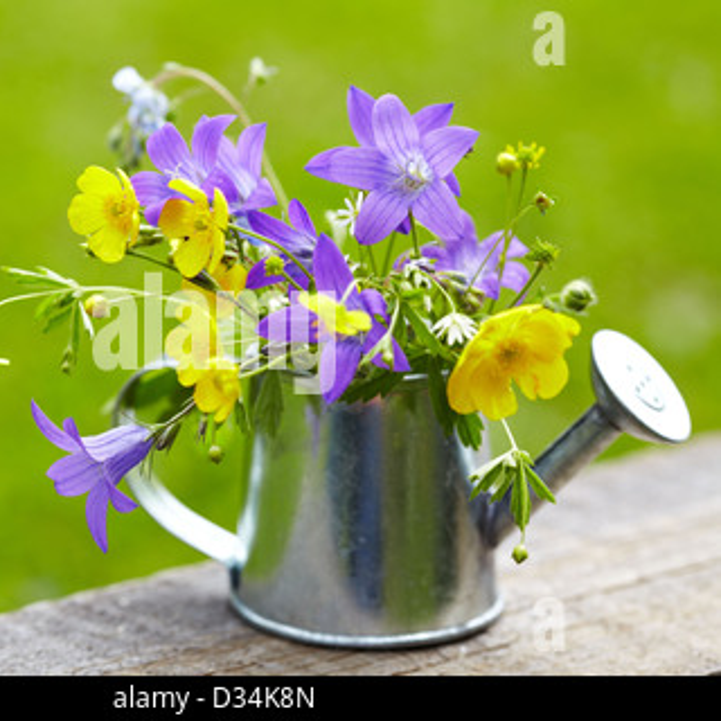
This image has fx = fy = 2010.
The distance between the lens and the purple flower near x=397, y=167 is 16 in.
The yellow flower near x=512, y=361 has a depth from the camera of 15 in.
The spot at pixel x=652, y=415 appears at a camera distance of 16 in.
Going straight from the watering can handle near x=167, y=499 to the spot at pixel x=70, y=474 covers 2 in.
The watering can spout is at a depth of 17 in.
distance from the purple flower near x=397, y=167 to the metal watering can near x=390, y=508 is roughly 3 in
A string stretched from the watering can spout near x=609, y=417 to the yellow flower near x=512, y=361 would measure 2 in.
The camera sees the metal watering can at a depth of 17 in.
